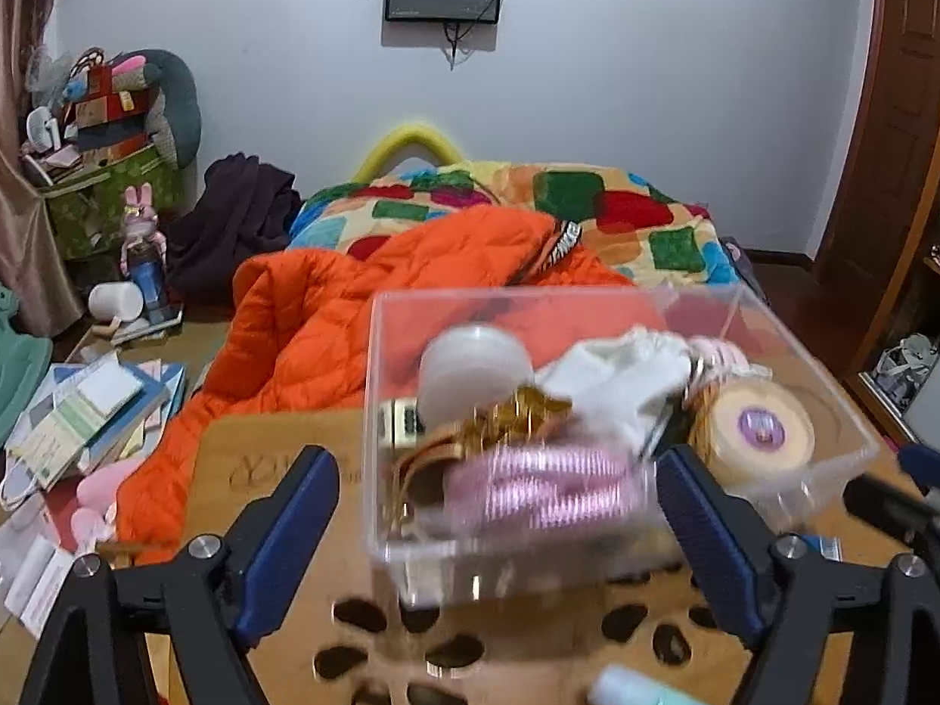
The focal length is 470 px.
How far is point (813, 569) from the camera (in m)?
0.06
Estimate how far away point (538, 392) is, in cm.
19.7
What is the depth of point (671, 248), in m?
0.79
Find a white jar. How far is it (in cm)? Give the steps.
Location: (473, 368)
Edge pixels: (417, 393), (522, 343)
Size in pixels = √((522 - 417)² + (393 - 343)²) = 116 px
Actual size ≈ 6.1 cm
Distance = focal length · actual size / size in pixels = 470 · 6.1 / 116 = 24.7 cm
